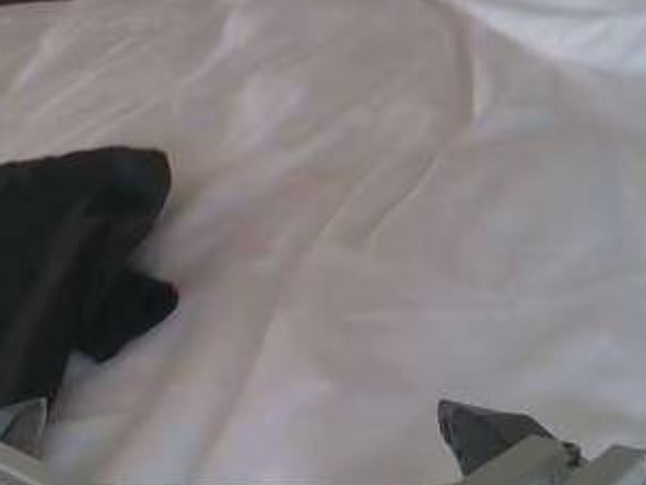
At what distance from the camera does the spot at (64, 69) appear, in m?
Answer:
Around 1.012m.
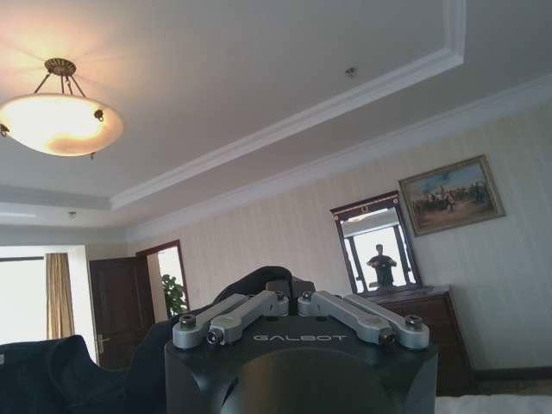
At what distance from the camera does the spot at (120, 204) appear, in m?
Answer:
Around 4.067m.
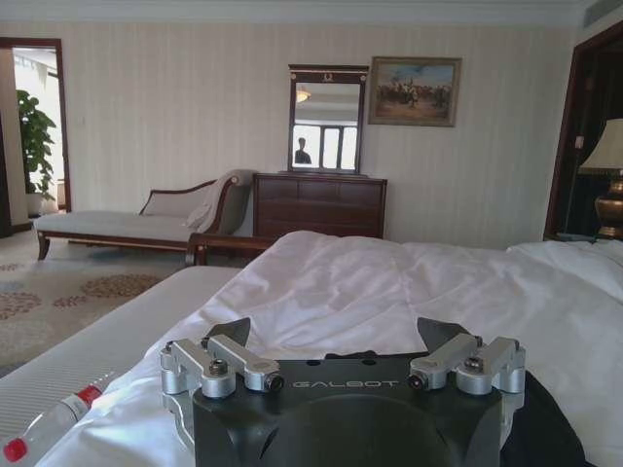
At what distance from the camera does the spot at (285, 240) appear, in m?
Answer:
Around 1.603m.
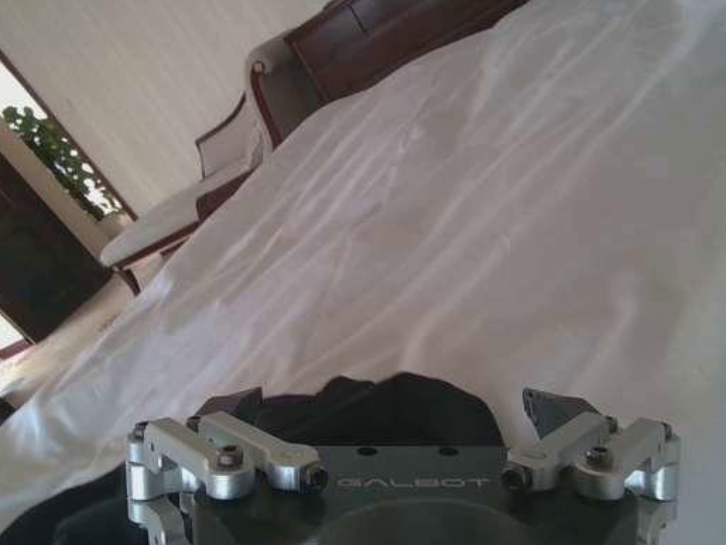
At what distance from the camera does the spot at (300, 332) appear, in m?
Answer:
Around 0.478m.
